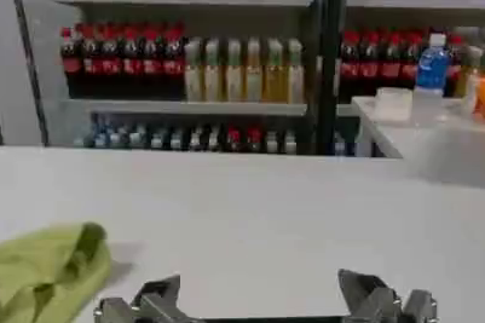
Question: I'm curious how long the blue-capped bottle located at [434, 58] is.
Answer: 125 mm

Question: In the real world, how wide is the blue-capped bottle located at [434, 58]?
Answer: 65 mm

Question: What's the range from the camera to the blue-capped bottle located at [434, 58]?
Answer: 880 mm

